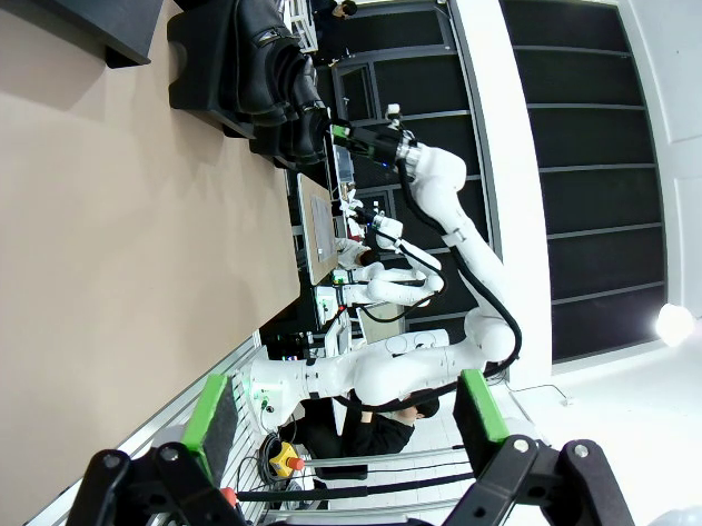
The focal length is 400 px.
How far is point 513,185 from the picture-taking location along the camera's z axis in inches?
170.61

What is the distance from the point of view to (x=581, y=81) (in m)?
4.091

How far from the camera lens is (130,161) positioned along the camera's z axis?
0.415 m

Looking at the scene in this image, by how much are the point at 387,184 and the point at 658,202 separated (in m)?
3.615

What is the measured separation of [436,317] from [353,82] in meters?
3.225

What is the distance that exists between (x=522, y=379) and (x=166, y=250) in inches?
192.37

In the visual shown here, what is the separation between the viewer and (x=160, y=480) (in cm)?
9.3

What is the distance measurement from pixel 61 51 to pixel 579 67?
5.416 m

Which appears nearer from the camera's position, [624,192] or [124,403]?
[124,403]

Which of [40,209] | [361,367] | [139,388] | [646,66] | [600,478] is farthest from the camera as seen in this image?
[646,66]

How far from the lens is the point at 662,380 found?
329.7 cm

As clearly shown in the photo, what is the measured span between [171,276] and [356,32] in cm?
525.3

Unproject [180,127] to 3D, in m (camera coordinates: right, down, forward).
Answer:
(-0.257, -0.206, 0.551)

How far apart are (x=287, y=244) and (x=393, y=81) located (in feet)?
14.136

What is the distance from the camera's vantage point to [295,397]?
41.27 inches

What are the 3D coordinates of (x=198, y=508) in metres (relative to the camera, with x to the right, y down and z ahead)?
(-0.038, 0.061, 0.082)

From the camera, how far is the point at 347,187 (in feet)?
16.700

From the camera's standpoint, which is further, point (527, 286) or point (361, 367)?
point (527, 286)

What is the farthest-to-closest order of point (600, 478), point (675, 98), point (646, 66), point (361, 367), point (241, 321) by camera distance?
point (646, 66), point (675, 98), point (361, 367), point (241, 321), point (600, 478)

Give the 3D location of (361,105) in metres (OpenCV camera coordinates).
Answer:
(0.132, -2.059, 4.988)

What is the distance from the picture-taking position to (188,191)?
56.7 cm

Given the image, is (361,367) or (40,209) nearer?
(40,209)

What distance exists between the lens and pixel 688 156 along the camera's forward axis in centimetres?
330.1
